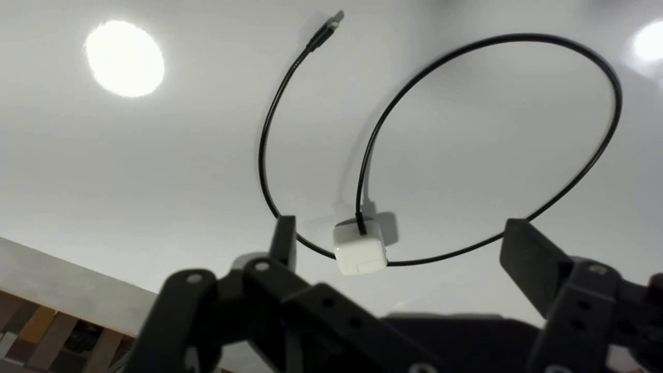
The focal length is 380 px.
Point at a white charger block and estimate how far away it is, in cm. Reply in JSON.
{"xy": [360, 252], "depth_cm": 34.3}
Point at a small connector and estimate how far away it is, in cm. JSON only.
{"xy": [325, 31], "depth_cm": 24.5}
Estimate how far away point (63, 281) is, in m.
0.393
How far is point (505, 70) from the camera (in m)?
0.268
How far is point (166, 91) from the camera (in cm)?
26.8
